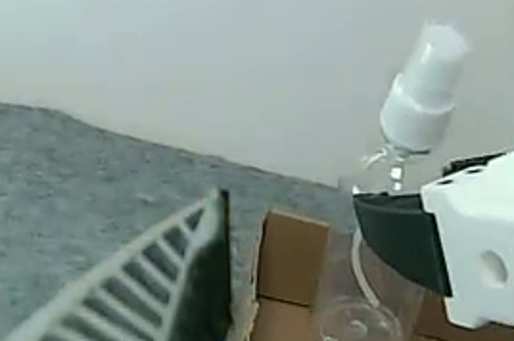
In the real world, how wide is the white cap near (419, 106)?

Approximately 2.1 cm.

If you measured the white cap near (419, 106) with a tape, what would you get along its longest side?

I'd put the white cap near (419, 106) at 4.6 cm.

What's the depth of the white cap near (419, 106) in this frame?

About 29.0 cm from the camera.

